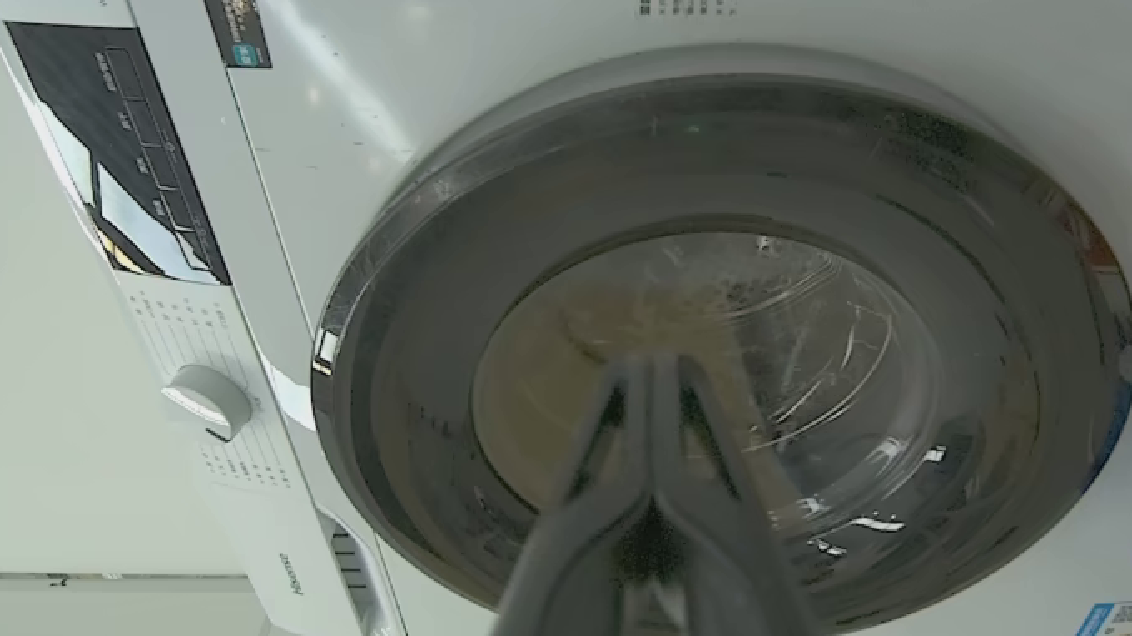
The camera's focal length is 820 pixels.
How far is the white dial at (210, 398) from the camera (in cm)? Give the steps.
Physical span: about 5.5 cm
Endpoints: (177, 371), (244, 426)
Apparent span = sqrt((244 - 177)^2 + (426 - 371)^2) = 87 px
Distance from the camera = focal length * physical span / apparent span = 820 * 5.5 / 87 = 51.8 cm
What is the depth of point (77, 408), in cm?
131.2
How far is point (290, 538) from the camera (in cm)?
65.5
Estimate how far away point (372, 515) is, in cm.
54.7
